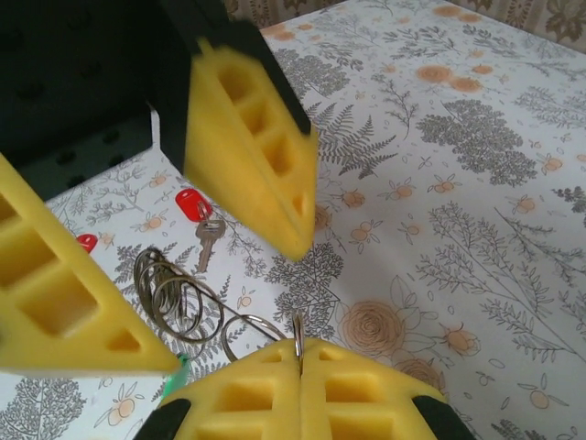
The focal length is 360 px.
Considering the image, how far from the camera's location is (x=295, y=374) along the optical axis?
71 mm

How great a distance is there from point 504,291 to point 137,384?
25.3cm

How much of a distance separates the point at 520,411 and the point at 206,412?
0.21 m

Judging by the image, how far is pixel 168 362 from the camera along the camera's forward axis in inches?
3.12

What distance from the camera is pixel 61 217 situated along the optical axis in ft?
1.14

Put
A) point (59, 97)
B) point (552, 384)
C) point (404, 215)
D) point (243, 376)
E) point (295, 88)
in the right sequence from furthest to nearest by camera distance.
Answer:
point (295, 88)
point (404, 215)
point (552, 384)
point (59, 97)
point (243, 376)

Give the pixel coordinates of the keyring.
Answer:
[174, 299]

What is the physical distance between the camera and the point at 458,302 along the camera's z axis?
0.24 meters

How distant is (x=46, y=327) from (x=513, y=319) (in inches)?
9.86

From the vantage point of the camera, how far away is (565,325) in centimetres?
22.1

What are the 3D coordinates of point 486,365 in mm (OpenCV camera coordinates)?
(115, 87, 213)

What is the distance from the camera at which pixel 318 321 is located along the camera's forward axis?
0.25 meters

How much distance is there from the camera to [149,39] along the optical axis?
104 millimetres

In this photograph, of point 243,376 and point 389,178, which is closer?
point 243,376

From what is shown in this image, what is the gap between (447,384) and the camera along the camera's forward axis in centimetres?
20.9

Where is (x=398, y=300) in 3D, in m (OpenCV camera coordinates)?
(0.071, 0.056, 0.247)

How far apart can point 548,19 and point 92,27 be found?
57.5 cm
